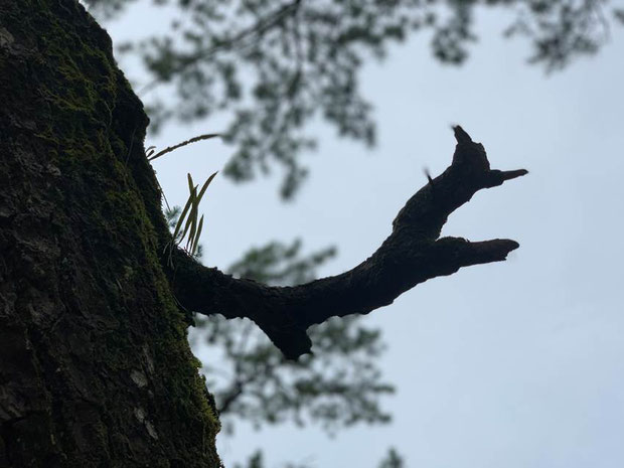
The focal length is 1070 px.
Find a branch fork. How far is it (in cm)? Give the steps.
Pixel: (368, 277)
Endpoints: (193, 310), (525, 171)
Span in pixels = sqrt((525 - 193)**2 + (310 - 171)**2) = 360 px
Physical span ~ 52.0 cm
Distance = focal length * physical span / span in pixels = 1070 * 52.0 / 360 = 154.6 cm
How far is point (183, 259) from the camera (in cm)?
150.5
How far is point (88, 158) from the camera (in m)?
1.27
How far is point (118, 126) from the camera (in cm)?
140.5
